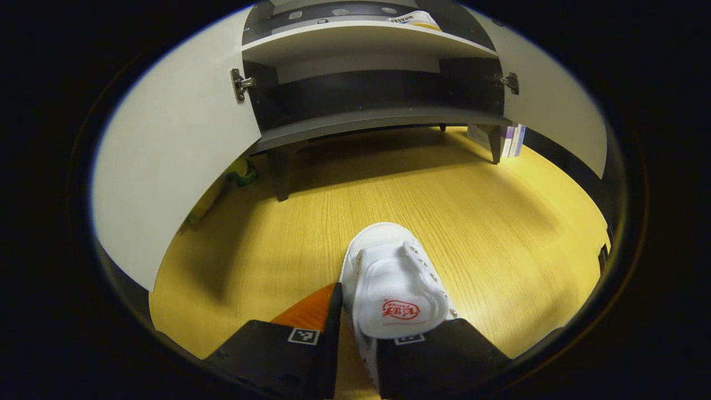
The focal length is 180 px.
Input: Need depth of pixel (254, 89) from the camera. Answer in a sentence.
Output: Measured from the camera, pixel (254, 89) is 17.9 cm away.
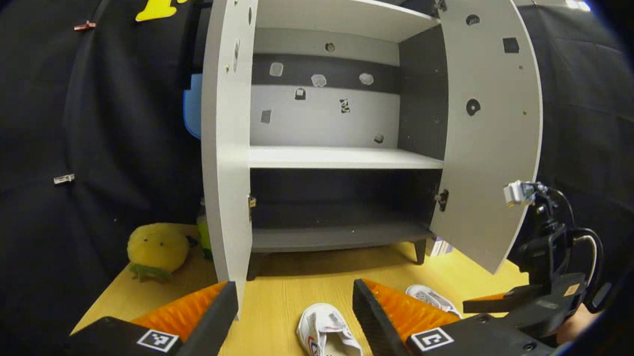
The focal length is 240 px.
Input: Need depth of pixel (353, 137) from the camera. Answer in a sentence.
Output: Measured from the camera, pixel (353, 137) is 75.2 cm away.
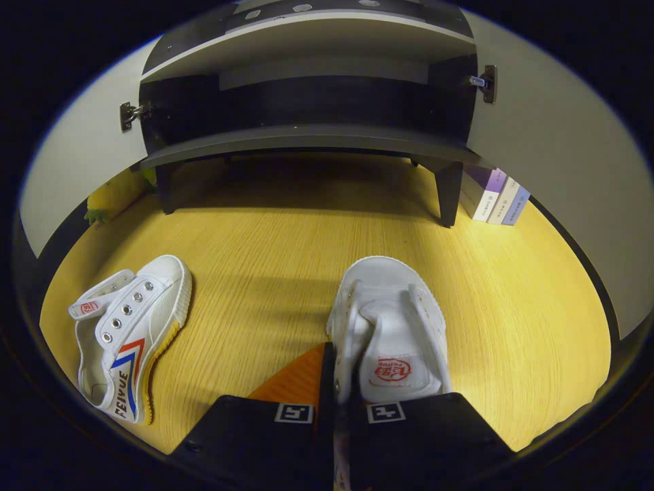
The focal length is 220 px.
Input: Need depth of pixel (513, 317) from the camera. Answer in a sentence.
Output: Measured from the camera, pixel (513, 317) is 16.6 cm away.
